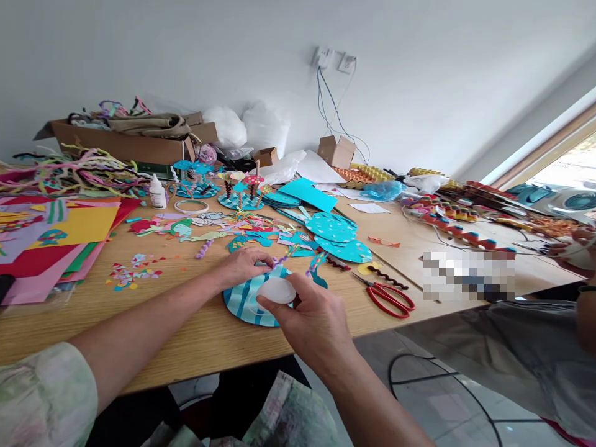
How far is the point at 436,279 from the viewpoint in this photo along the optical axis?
0.520 meters

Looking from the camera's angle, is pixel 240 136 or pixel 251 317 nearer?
pixel 251 317

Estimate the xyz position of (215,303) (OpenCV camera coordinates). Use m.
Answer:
(-0.121, 0.156, 0.268)

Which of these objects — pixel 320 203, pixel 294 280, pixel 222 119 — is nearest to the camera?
pixel 294 280

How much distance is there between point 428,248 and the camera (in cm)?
67.8

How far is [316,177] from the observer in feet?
3.601

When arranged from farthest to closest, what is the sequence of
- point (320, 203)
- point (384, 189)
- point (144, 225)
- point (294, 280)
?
point (384, 189) > point (320, 203) > point (144, 225) > point (294, 280)

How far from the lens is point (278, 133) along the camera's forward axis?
1.022 m

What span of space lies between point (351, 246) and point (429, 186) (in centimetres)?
112.3

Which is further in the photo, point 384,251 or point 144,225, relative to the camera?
point 384,251

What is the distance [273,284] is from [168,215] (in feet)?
1.237

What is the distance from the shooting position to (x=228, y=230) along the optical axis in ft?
1.460

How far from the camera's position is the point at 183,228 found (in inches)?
15.65

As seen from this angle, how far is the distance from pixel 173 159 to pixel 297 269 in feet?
1.808

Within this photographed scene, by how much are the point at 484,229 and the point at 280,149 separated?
42.83 inches

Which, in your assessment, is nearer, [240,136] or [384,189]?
[240,136]

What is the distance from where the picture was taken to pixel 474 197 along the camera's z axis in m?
1.521

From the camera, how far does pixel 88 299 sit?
21.1cm

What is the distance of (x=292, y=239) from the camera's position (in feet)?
1.615

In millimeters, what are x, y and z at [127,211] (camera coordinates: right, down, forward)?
(-393, -38, 382)

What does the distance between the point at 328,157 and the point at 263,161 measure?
1.646 feet

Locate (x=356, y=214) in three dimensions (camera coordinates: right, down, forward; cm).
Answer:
(21.0, -4.6, 79.3)

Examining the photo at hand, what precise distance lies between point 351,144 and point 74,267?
1491 millimetres
